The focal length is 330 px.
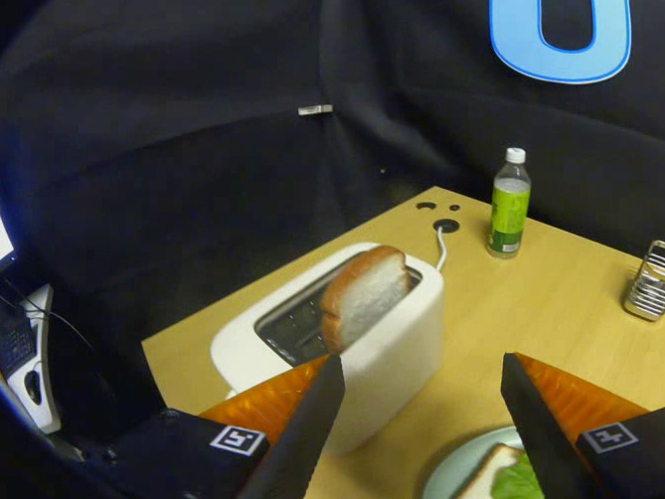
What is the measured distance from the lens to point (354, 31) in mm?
671

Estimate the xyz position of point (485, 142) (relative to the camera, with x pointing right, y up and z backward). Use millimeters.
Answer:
(324, 272, -621)

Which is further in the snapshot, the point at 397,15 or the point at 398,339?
the point at 397,15

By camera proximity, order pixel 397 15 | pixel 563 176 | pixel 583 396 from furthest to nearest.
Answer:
pixel 397 15, pixel 563 176, pixel 583 396

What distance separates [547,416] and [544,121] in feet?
2.09

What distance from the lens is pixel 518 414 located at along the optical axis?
3.94 inches

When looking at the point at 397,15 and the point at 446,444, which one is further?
the point at 397,15

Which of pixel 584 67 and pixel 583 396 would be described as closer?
pixel 583 396

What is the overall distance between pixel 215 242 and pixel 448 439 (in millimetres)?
712

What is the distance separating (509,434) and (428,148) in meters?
0.74

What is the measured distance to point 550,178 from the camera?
0.54m

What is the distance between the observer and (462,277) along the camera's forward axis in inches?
19.46

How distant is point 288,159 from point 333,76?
0.918 feet

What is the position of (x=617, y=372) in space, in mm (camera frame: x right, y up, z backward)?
(341, -194, -266)

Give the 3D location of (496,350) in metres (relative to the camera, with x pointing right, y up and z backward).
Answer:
(0.201, -0.154, -0.362)

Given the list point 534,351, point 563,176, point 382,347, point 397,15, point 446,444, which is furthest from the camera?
point 397,15

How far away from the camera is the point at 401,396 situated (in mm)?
295

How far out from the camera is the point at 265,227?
863 millimetres

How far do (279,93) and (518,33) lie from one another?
56.4cm

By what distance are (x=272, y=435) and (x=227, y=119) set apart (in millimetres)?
757

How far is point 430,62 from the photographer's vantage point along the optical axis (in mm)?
607

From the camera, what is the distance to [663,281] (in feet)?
0.86

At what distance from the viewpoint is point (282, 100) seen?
0.73 metres
